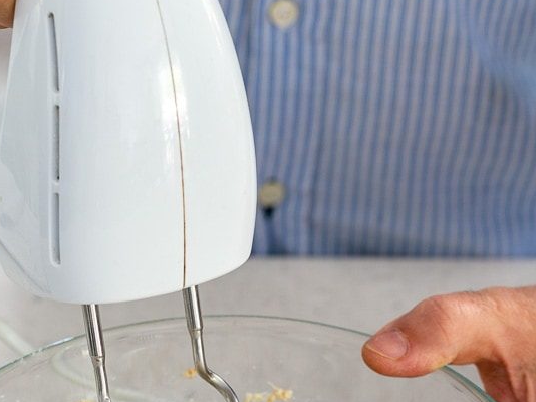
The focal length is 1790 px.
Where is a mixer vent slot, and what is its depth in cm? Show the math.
Position in the image: (54, 143)
Opposite edges: (50, 12), (56, 265)
Apparent size = sqrt((56 - 50)^2 + (265 - 12)^2) = 253 px
Real size: about 8.8 cm
Distance from the camera = focal length * real size / apparent size = 1790 * 8.8 / 253 = 62.3 cm
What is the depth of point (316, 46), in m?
1.006
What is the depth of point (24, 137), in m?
0.634
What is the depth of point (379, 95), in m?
1.022
